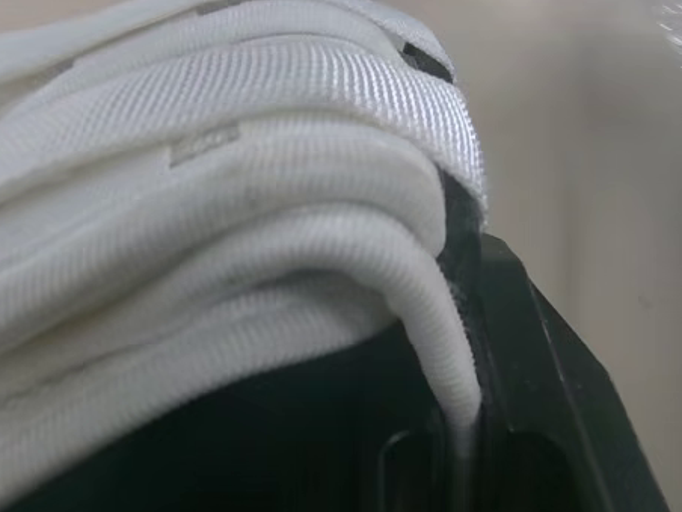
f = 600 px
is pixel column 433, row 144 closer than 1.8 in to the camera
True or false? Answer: false
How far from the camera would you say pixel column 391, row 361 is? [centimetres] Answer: 6.0
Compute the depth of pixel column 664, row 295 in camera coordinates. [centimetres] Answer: 16.6
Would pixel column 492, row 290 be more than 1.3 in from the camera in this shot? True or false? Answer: true
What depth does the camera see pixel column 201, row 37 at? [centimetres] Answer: 7.6
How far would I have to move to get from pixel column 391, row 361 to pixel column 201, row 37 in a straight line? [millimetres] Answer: 48
